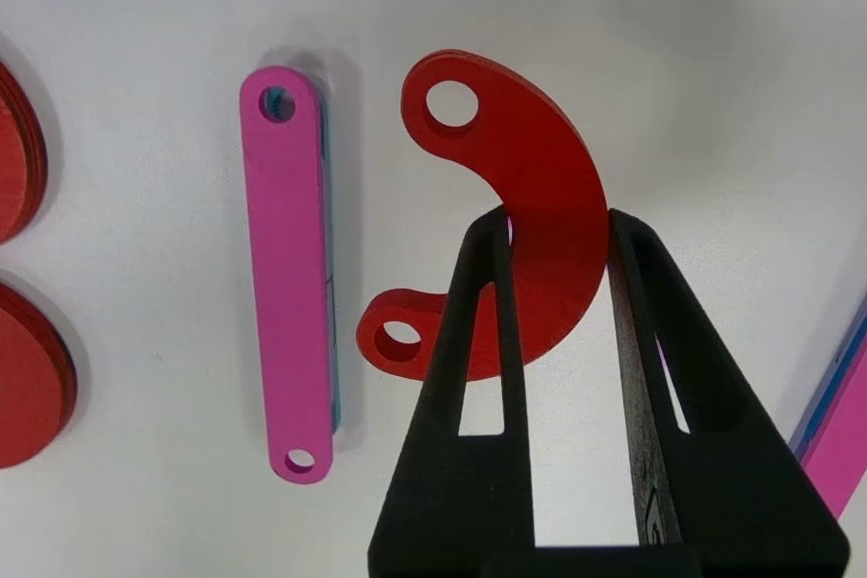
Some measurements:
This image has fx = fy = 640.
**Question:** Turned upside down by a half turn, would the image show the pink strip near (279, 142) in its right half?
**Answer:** Yes.

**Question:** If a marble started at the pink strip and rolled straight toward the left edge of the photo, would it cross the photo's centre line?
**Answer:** No.

